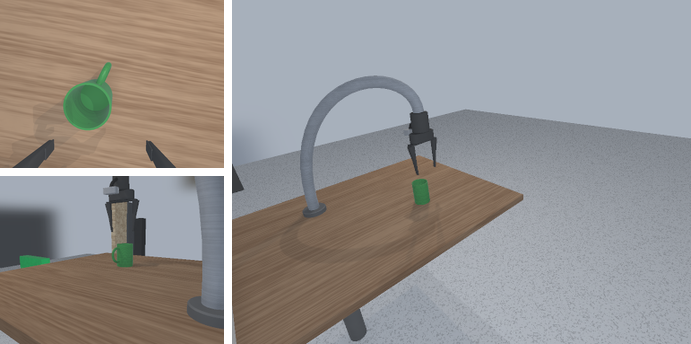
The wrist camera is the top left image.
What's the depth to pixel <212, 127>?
Around 0.289 metres
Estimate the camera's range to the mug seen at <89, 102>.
Around 0.284 metres
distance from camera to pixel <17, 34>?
Around 0.279 metres
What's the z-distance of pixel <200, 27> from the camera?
Around 0.272 metres
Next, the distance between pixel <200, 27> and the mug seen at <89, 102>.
Around 0.261 metres
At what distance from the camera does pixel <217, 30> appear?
Around 0.272 metres
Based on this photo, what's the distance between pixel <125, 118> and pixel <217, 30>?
Around 0.246 metres
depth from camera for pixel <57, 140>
Around 0.297 metres
